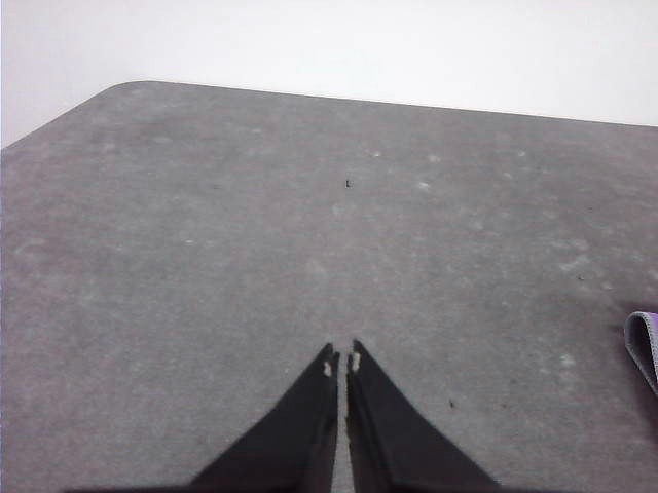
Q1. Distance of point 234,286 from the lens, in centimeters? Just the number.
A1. 32

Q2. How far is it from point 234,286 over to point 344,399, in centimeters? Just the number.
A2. 12

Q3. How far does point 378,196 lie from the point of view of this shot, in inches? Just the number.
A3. 18

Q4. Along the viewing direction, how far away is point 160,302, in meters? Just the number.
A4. 0.30

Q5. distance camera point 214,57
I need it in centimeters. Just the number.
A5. 68

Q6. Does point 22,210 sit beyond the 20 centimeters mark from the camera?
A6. yes

